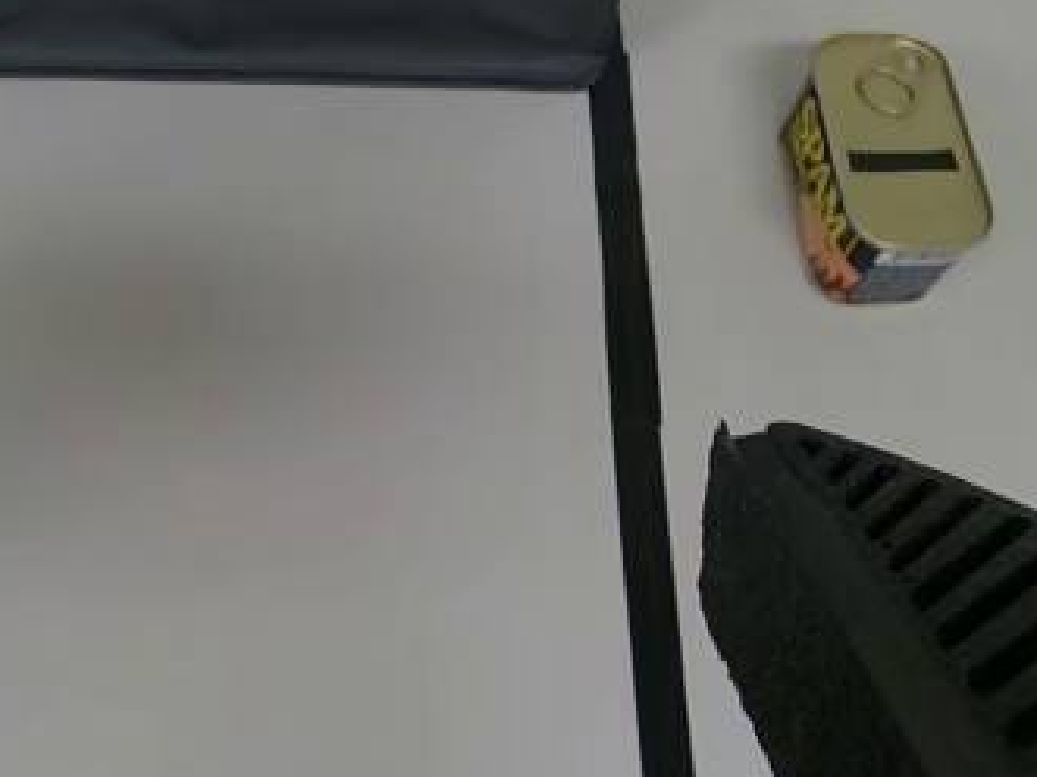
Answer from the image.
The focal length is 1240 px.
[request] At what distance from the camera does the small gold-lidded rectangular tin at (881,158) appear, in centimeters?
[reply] About 47 centimeters
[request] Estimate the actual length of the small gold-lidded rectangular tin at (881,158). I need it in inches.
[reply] About 4 inches
